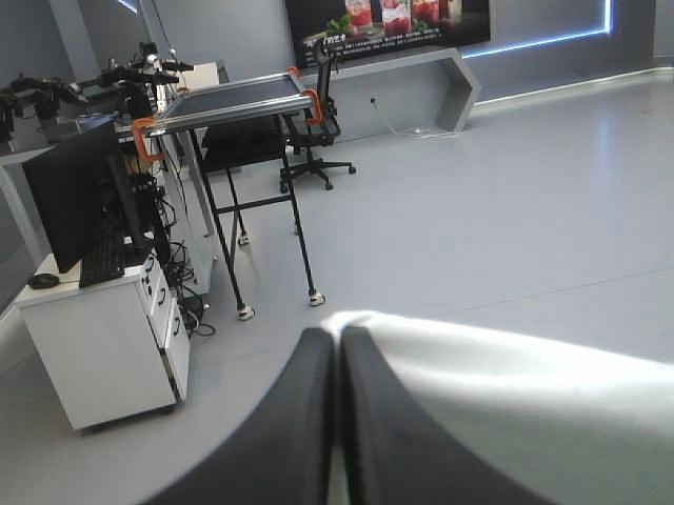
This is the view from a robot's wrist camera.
Query: For this image, determine the depth of point x=78, y=331. Measure in cm. A rough figure will do. Digits only.
Result: 182
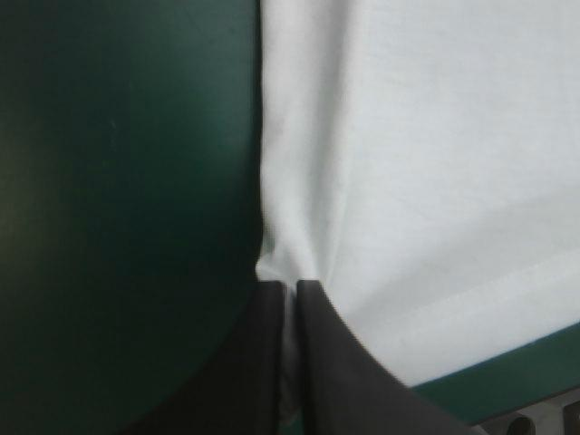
Query: For this image, determine the depth of point x=335, y=234. Measure in cm. A rough figure will do. Digits only.
Result: 17
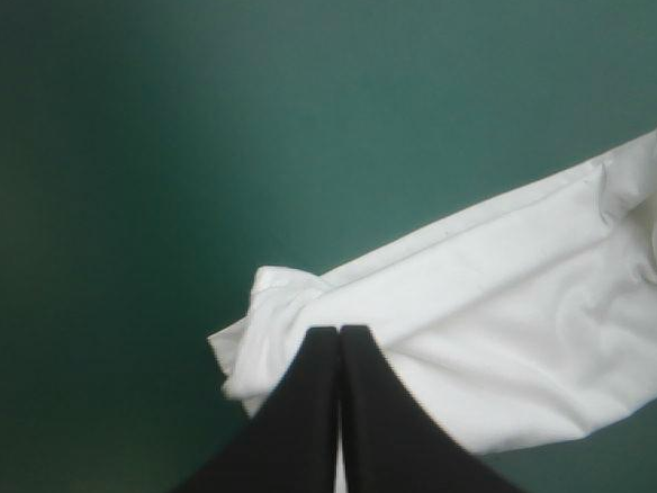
Query: For this image, determine the depth of point x=620, y=444. Measure in cm. A rough figure will do. Digits only.
Result: 34
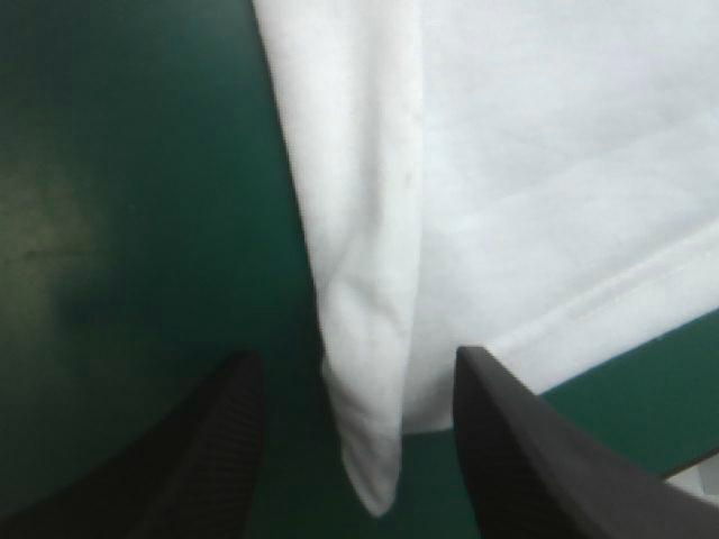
Query: For this image, determine the depth of point x=107, y=172. Measure in cm. A rough figure will do. Digits only.
Result: 11
